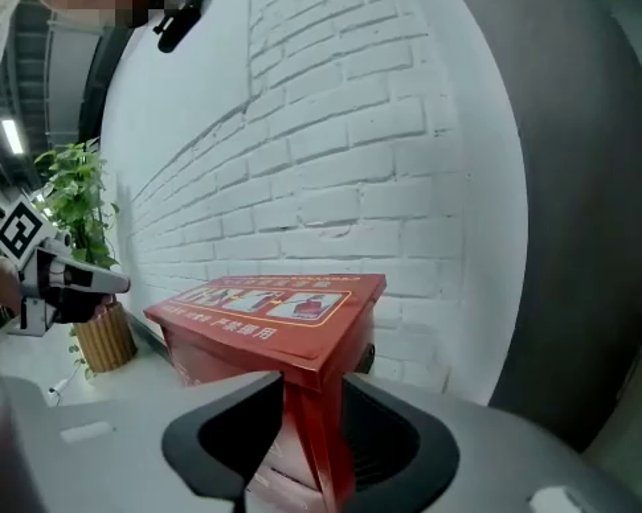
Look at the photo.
For this image, determine the depth of point 273,193. Answer in a sentence.
Judging by eye, point 273,193 is 15.6 in from the camera.
Point 289,212 is how far from the camera? Answer in a sentence.
Looking through the camera, point 289,212 is about 15.2 in away.
For the log: distance between point 237,193 and point 436,253? Tell me briefly.
Straight-line distance, point 237,193 to point 436,253: 16.9 in.
depth of point 436,253
Answer in a sentence.
Judging by eye, point 436,253 is 10.8 in from the camera.
How long would a straight line from point 289,212 to point 306,220 be? Answer in a sentence.
The Euclidean distance from point 289,212 to point 306,220 measures 1.7 in.
